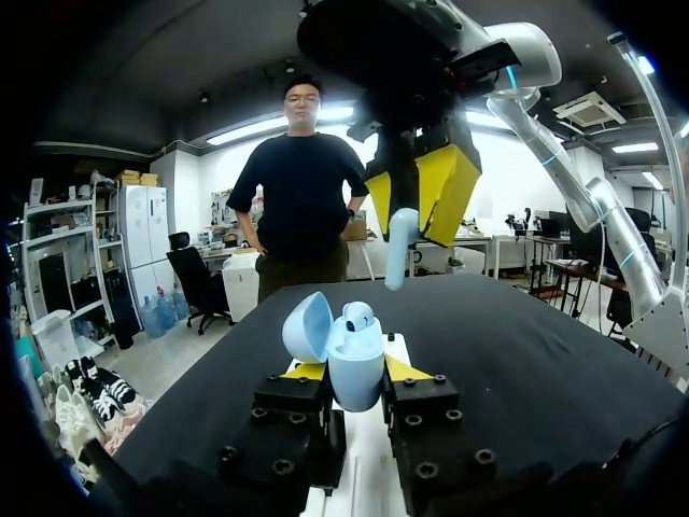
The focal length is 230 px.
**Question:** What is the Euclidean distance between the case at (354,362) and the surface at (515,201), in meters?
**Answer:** 3.835

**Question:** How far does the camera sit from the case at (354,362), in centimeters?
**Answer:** 8.1

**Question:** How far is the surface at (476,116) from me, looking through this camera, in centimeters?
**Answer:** 229.4

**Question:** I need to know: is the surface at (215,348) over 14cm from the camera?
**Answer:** yes

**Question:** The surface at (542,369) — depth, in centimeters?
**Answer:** 20.7

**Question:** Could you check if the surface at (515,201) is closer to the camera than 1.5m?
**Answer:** no

